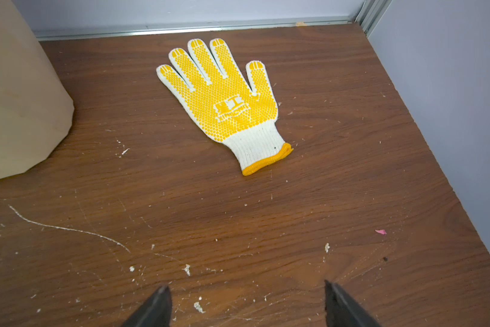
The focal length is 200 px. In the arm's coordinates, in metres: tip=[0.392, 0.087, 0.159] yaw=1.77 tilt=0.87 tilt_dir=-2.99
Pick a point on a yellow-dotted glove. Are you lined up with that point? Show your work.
Yellow-dotted glove: at (232, 110)
Spot straight below the gripper: (235, 285)
Gap right in the picture ≈ -0.010 m
Gap up in the picture ≈ 0.208 m
Picture right, in the arm's axes = (cos(yaw), sin(yaw)) = (cos(1.77), sin(1.77)) = (-0.198, 0.980)
Picture up, in the arm's axes = (-sin(yaw), cos(yaw)) = (-0.980, -0.198)
Move = gap right × picture right + gap up × picture up = -0.010 × (-0.198, 0.980) + 0.208 × (-0.980, -0.198) = (-0.202, -0.051) m
Goal = tip + move = (0.392, 0.087) + (-0.202, -0.051) = (0.190, 0.036) m
Length of the move = √((-0.202)² + (-0.051)²) = 0.208 m
Lined up (within 0.02 m)? 0.208 ≥ 0.02, so no
